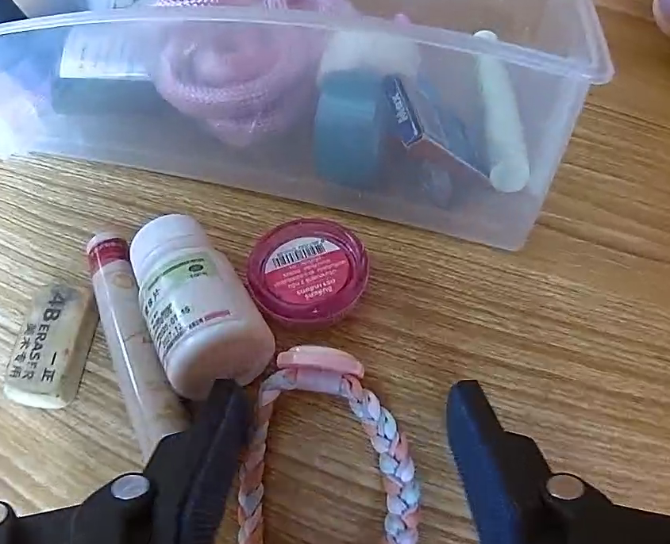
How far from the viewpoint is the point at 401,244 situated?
0.163 metres

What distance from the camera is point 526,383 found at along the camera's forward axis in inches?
5.12

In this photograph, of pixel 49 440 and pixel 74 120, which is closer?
pixel 49 440

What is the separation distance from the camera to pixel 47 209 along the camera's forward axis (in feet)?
0.608

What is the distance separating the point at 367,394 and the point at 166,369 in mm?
50

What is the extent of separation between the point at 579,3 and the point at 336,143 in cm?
9.1

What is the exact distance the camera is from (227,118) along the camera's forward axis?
152 millimetres

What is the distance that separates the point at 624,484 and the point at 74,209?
219mm

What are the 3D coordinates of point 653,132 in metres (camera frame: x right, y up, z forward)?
(0.159, 0.070, 0.201)

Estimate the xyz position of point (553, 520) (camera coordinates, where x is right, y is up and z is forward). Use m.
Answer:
(0.036, -0.041, 0.067)

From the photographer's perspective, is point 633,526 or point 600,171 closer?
point 633,526

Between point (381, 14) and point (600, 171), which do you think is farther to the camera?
point (381, 14)

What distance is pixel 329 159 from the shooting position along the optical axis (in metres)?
0.153

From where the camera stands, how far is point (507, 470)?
0.259ft

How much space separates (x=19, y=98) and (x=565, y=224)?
232mm

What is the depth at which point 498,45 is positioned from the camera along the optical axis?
10.3 centimetres

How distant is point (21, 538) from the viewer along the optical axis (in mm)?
62
